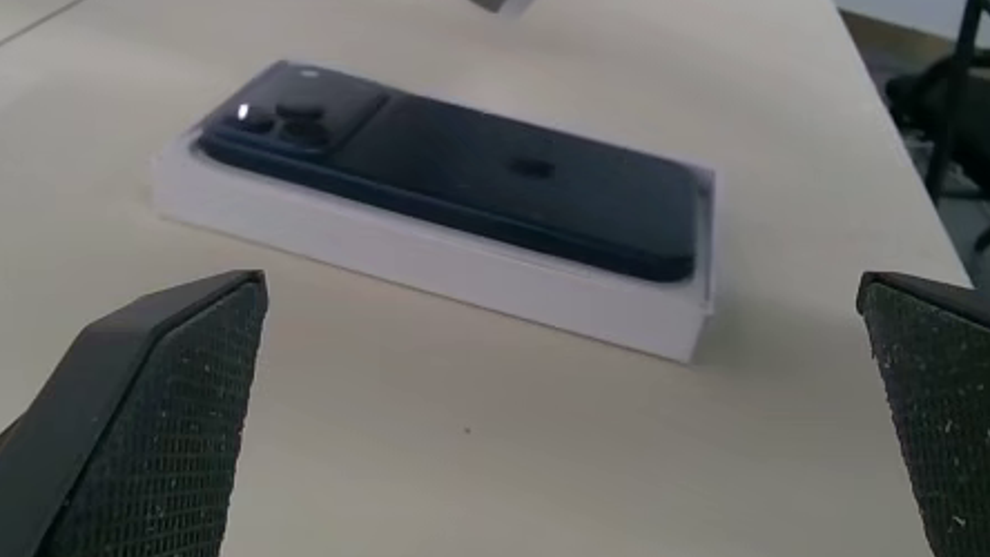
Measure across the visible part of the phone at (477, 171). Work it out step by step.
True span ≈ 15.5 cm
Opposite edges: (226, 104), (697, 231)
Span in the image = √((697 − 226)² + (231 − 104)²) = 488 px
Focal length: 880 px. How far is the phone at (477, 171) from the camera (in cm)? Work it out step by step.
Depth = focal length × true span ÷ span in the image = 880 × 15.5 ÷ 488 = 28.0 cm
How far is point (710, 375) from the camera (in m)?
0.26
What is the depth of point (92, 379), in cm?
7.0
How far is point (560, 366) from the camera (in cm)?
25.1
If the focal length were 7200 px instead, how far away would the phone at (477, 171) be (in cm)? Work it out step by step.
Depth = focal length × true span ÷ span in the image = 7200 × 15.5 ÷ 488 = 228.7 cm
